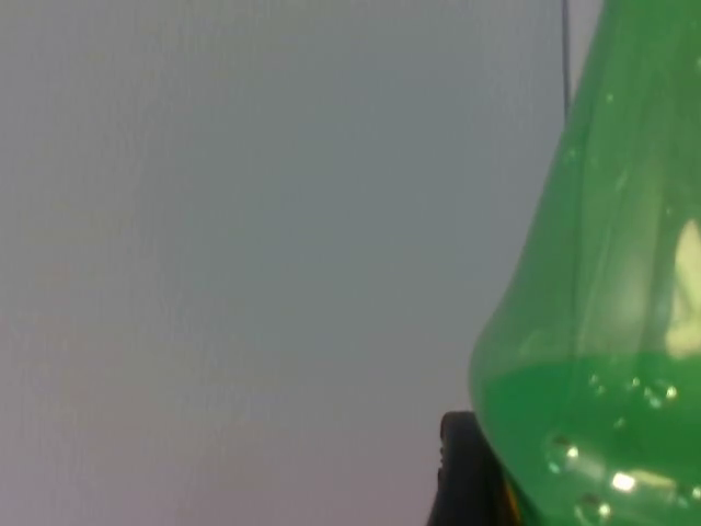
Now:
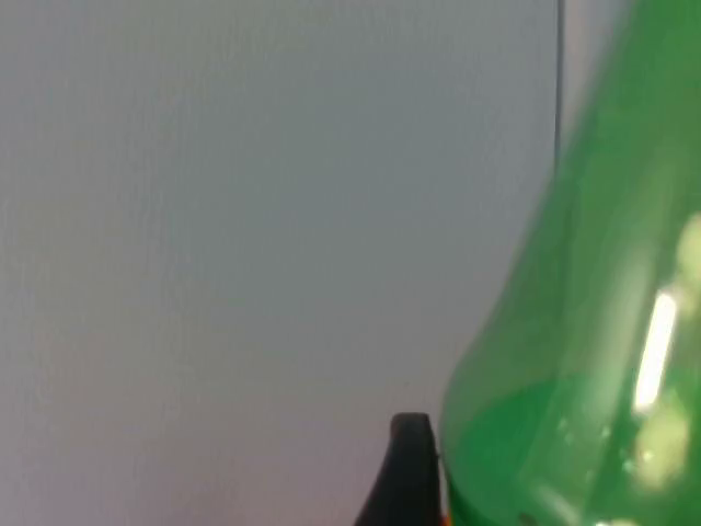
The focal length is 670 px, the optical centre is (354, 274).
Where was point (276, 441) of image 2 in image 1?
out of view
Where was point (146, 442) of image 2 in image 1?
out of view
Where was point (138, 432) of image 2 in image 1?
out of view
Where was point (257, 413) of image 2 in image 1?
out of view
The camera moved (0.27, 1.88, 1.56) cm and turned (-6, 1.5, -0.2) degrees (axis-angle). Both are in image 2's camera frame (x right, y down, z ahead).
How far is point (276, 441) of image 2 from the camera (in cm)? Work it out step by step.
Match in image 1: out of view, so can't triangulate
Depth ≈ 22.9 cm
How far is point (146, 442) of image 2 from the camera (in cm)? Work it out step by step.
Match in image 1: out of view, so can't triangulate
Depth ≈ 20.7 cm
